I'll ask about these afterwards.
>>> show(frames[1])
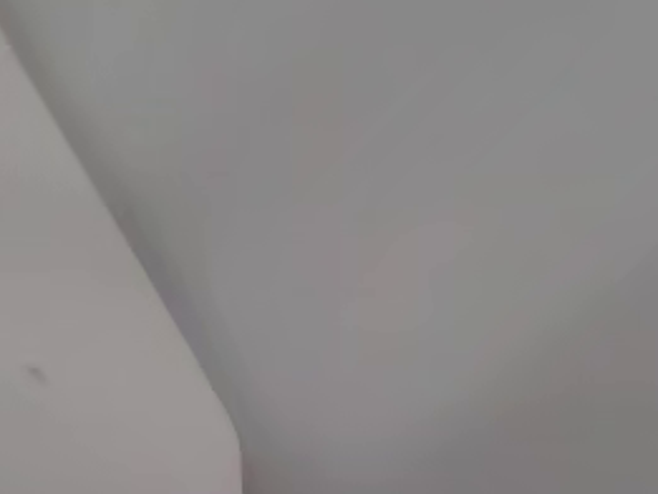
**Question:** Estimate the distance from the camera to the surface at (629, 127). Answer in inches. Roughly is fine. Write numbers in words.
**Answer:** Twenty-one inches.

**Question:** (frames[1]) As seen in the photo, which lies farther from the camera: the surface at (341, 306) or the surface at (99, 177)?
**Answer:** The surface at (99, 177).

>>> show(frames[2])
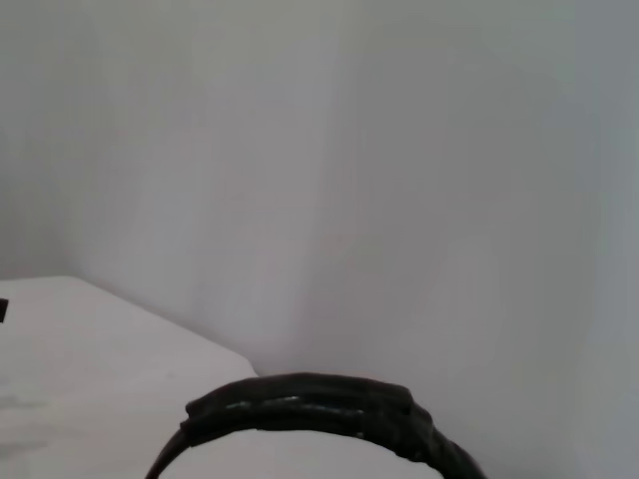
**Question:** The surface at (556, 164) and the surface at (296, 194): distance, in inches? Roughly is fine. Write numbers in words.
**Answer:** Eleven inches.

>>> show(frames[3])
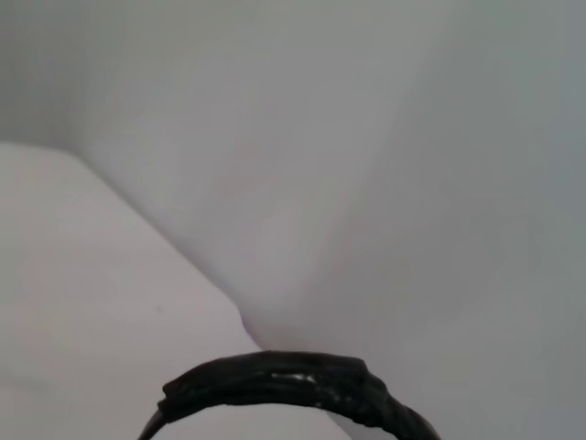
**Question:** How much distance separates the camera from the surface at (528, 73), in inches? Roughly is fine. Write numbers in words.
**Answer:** Seventeen inches.

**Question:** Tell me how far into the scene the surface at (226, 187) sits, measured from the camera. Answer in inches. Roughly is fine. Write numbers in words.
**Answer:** Twenty-five inches.

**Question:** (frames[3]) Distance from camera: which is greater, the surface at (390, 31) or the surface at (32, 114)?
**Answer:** The surface at (32, 114).

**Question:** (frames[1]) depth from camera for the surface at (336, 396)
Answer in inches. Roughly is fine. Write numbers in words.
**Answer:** Twenty-three inches.

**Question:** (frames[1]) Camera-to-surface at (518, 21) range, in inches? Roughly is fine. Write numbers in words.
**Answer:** Twenty-two inches.

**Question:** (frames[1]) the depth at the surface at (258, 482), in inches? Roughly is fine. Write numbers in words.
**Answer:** Twenty-three inches.

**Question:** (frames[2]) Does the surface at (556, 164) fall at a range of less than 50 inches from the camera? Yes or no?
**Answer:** Yes.

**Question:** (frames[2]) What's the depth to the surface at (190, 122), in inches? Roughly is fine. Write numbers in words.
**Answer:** Twenty-nine inches.

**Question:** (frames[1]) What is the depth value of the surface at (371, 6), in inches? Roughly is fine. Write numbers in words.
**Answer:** Twenty-four inches.

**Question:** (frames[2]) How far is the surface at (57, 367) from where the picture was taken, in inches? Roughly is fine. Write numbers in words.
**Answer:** Twenty-four inches.

